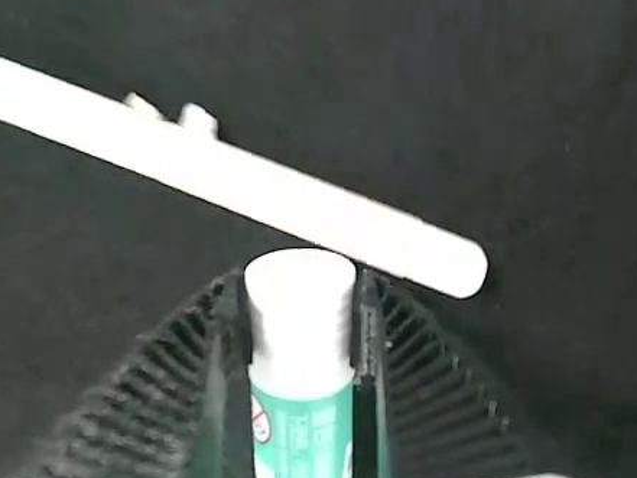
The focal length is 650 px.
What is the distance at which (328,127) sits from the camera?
0.141 metres

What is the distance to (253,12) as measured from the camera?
136mm

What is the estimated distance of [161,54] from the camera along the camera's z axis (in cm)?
14.2

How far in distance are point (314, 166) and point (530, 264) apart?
0.052 m

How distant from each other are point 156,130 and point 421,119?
0.057 meters

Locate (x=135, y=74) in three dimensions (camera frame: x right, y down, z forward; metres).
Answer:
(-0.040, -0.036, 0.144)

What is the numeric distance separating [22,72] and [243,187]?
5.5 cm

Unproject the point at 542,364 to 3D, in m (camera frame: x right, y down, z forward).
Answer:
(0.050, 0.028, 0.148)

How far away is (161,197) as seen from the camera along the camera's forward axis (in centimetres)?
15.1

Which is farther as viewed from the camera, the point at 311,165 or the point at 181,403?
the point at 311,165

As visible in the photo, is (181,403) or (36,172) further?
(36,172)

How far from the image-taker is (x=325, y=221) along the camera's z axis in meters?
0.141

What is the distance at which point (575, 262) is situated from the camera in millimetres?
140

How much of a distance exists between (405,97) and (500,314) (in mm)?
52

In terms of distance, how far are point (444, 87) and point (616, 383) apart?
0.076 m

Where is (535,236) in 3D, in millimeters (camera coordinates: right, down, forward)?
(47, -1, 140)

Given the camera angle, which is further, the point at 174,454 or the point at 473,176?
the point at 473,176

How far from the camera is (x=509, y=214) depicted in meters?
0.140

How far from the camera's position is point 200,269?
0.154 m

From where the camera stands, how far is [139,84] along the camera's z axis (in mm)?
144

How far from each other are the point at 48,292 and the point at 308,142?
0.244ft
